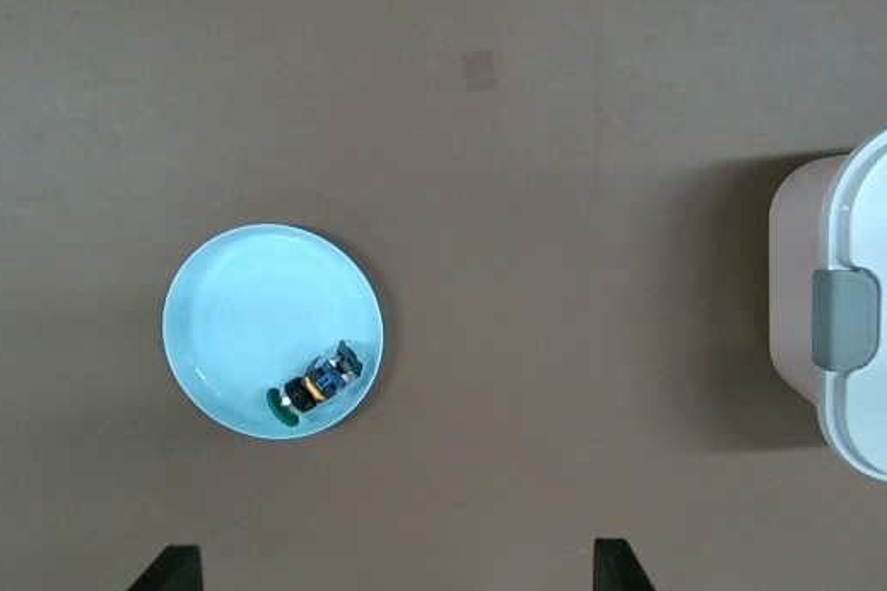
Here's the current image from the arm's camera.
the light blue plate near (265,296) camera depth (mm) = 563
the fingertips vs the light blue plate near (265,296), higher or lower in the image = lower
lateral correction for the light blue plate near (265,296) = left
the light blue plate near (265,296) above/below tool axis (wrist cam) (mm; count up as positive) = 34
